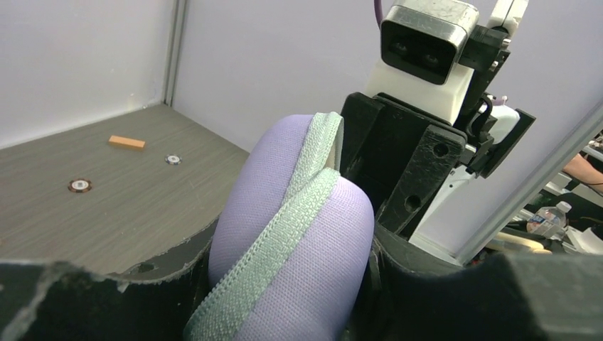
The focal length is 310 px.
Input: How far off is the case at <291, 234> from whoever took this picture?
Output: 78 mm
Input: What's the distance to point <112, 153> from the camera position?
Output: 713 mm
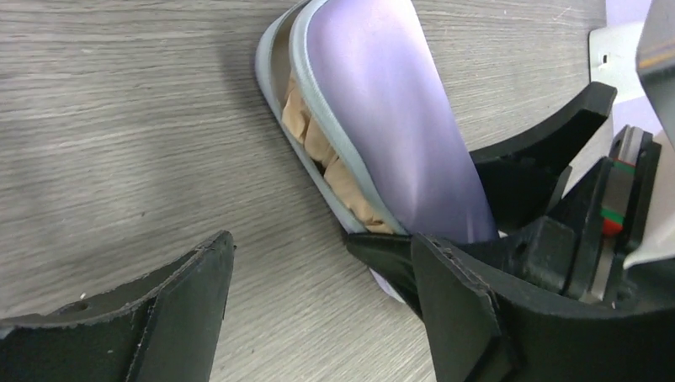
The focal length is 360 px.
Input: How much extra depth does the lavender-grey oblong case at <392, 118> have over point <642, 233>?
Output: 37 mm
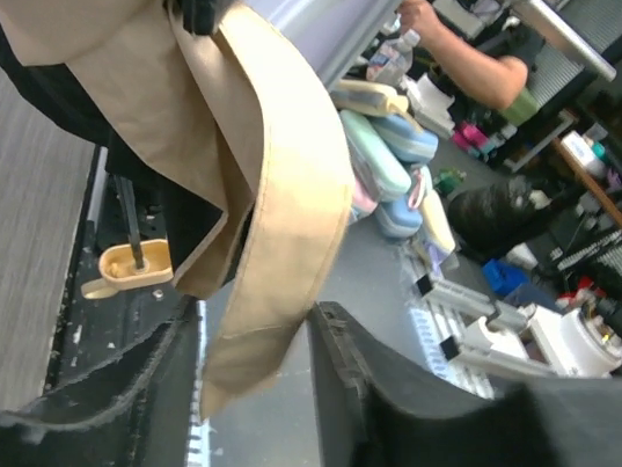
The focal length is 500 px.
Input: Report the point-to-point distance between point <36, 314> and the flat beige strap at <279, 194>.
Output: 361 mm
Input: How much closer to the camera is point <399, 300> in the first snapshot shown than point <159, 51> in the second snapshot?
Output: 88 mm
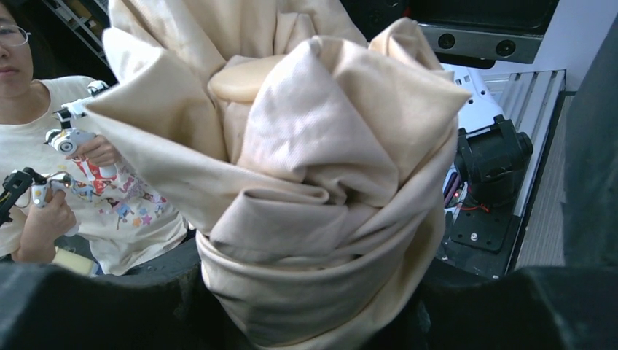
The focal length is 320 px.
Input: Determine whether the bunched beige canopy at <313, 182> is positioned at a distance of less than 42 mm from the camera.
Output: No
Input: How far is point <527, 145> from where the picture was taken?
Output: 403 mm
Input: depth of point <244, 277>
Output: 65 mm
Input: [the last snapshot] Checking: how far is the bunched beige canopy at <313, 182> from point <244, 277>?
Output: 25 mm
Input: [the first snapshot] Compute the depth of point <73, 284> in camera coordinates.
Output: 37 mm
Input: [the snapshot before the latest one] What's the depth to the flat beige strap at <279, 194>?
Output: 106 mm
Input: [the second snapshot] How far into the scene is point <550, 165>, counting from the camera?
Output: 171 mm
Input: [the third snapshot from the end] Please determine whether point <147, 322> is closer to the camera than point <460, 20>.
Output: Yes
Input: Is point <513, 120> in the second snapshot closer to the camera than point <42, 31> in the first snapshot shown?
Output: Yes
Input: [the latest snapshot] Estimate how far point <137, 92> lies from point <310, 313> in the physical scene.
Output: 60 mm
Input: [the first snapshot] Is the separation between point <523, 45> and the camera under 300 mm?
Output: No
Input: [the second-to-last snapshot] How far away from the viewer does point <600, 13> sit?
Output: 4355 mm
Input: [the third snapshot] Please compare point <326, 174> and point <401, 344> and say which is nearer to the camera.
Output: Point <326, 174>
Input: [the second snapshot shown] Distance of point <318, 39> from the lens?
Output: 134 mm
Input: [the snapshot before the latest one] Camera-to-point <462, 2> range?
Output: 869 mm
